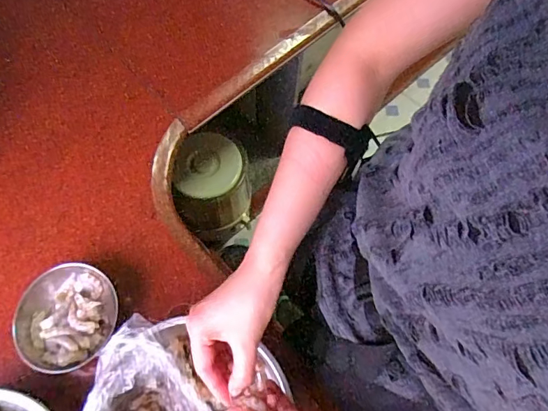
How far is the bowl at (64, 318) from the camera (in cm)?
52.5
